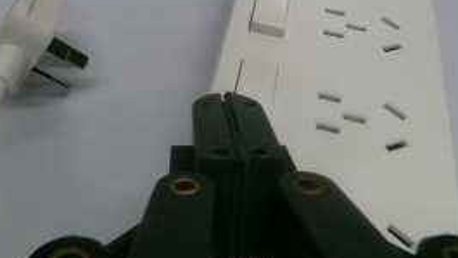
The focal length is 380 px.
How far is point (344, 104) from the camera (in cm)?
13.3
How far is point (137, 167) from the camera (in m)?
0.14
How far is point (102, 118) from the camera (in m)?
0.15
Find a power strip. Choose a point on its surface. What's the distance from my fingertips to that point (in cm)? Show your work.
Where the fingertips would meet: at (217, 129), depth ≈ 11.4 cm
Power strip: at (344, 77), depth ≈ 14.0 cm
Forward = object depth - fingertip depth = 14.0 - 11.4 = 2.6 cm
Right of the fingertips ≈ 5.0 cm
Down from the fingertips ≈ -1.8 cm
Straight-line distance = sqrt(forward^2 + right^2 + down^2) = sqrt(2.6^2 + 5.0^2 + (-1.8)^2) = 5.9 cm
